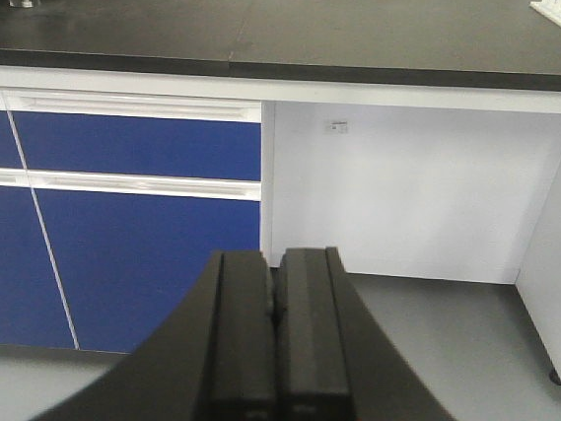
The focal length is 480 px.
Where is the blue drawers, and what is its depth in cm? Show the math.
Location: (135, 146)
Edge pixels: (20, 140), (260, 152)
Size in pixels = √((260 - 20)² + (152 - 140)²) = 240 px
True size ≈ 38.5 cm
Distance from the camera = focal length × true size / size in pixels = 480 × 38.5 / 240 = 77.0 cm
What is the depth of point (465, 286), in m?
1.27
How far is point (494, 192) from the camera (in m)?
1.13
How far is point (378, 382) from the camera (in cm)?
7.1
